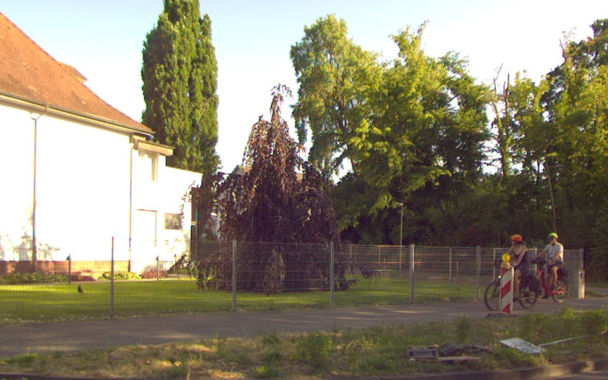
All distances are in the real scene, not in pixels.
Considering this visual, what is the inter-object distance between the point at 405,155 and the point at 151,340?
106 feet

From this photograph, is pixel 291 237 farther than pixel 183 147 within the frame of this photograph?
No

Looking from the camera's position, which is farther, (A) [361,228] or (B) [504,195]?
(A) [361,228]

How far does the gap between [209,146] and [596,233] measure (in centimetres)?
2981

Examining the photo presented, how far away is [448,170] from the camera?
39.5 meters

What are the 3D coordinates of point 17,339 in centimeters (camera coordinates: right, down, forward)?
(-408, 206, 794)

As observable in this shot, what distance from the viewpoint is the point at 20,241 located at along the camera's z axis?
75.2 ft

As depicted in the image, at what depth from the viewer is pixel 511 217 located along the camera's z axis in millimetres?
32397

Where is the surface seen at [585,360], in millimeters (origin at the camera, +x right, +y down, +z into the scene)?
(3837, 2222, 7322)

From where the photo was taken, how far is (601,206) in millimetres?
31294

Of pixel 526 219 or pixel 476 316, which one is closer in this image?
pixel 476 316

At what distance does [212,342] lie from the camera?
25.5 ft

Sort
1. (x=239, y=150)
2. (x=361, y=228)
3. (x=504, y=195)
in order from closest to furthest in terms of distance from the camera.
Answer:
(x=239, y=150) → (x=504, y=195) → (x=361, y=228)

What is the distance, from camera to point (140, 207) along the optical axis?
1133 inches

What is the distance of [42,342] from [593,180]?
3566 centimetres

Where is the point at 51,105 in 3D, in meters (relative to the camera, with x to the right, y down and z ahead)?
(-10.57, -3.35, 24.26)

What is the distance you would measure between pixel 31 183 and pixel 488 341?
2093 cm

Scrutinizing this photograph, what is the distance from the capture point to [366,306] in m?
12.4

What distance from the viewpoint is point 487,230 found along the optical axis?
3491 centimetres

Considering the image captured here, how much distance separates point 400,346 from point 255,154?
1363cm

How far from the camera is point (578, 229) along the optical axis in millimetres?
29451

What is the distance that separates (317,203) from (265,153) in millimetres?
2487

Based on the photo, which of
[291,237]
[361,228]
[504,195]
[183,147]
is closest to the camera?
[291,237]
